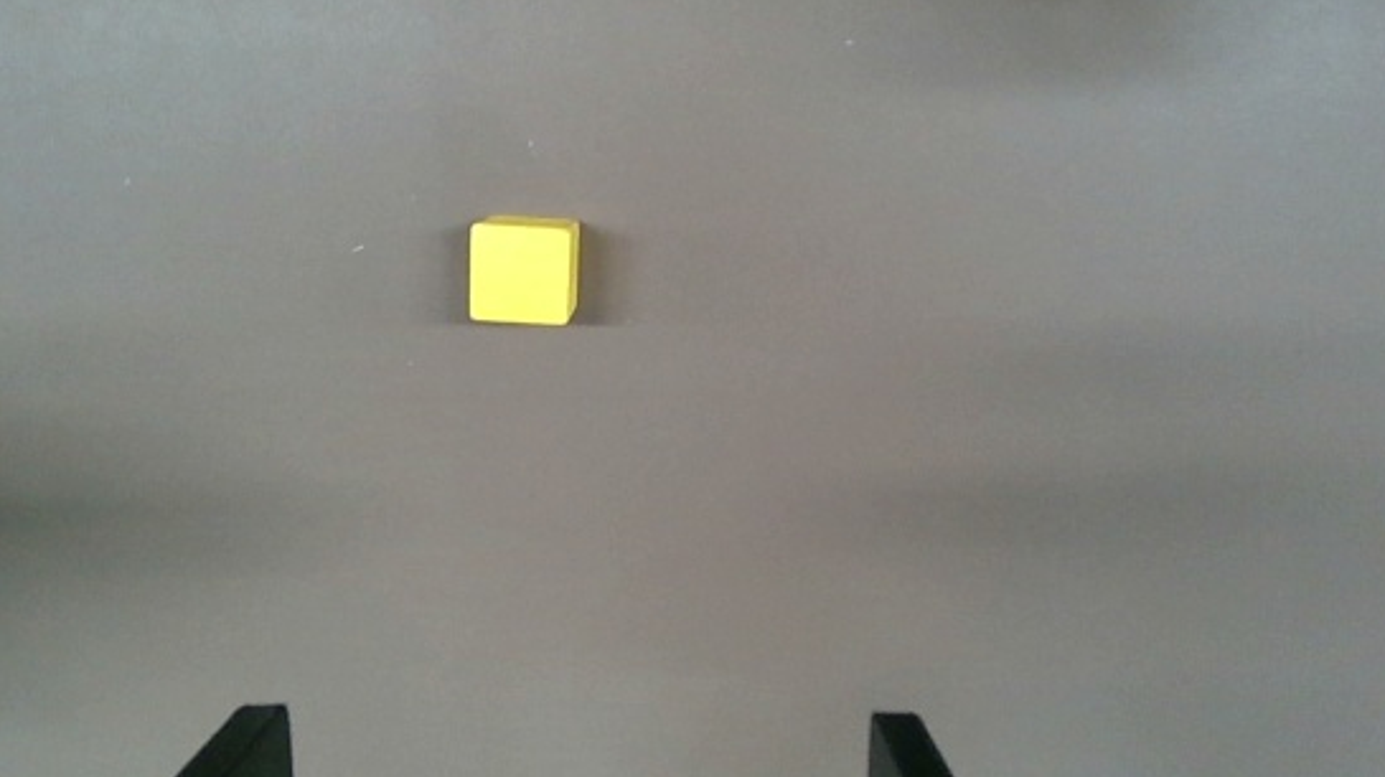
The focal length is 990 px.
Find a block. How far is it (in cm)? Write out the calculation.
Position in the image: (527, 270)
Edges: (468, 271), (580, 271)
Apparent span = 580 − 468 = 112 px
Real span ≈ 5.6 cm
Distance = focal length × real span / apparent span = 990 × 5.6 / 112 = 49.5 cm
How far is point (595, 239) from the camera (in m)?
0.539
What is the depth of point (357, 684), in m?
0.612
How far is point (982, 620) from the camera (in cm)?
59.1
